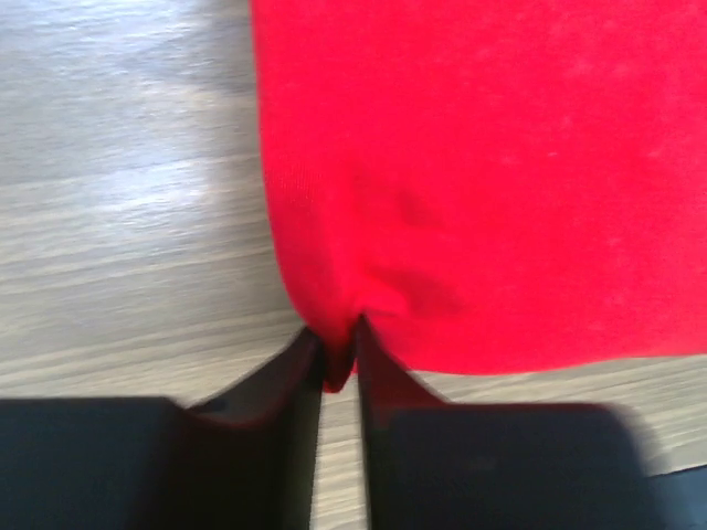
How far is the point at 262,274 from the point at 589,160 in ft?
0.35

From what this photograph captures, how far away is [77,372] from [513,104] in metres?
0.16

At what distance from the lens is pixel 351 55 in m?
0.10

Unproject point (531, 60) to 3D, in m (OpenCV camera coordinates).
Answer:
(0.045, -0.054, 0.111)

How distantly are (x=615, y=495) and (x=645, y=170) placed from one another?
133 millimetres

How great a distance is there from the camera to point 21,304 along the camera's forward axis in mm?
129

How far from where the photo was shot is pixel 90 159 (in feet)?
0.37

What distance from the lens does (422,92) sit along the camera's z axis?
0.11 metres

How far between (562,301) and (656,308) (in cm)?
4.0

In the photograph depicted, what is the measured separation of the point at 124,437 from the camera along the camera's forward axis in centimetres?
3.2

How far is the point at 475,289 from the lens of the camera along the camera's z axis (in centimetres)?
14.3

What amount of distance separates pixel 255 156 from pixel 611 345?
148mm

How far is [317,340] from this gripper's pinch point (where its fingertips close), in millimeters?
31

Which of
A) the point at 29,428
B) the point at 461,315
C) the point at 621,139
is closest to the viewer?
the point at 29,428

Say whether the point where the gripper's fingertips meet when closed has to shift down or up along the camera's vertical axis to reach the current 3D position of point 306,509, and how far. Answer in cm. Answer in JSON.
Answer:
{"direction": "down", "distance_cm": 3.4}

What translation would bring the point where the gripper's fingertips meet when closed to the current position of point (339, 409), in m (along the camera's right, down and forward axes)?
(-0.001, 0.039, 0.029)

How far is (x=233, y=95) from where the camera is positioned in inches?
4.31

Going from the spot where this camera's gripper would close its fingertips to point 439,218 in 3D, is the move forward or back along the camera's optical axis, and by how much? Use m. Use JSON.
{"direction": "back", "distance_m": 0.019}

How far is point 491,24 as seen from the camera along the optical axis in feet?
0.35

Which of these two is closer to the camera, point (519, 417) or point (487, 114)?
point (519, 417)

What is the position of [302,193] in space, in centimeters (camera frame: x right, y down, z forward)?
(-1.5, -2.1, 12.2)

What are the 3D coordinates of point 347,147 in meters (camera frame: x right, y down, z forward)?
(-0.002, -0.033, 0.117)

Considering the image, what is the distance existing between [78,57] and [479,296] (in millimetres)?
129

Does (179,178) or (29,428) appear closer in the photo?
(29,428)

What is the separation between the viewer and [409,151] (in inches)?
4.71

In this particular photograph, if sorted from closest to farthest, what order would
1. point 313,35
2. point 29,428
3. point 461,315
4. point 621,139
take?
point 29,428, point 313,35, point 621,139, point 461,315

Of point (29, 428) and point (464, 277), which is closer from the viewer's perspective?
point (29, 428)
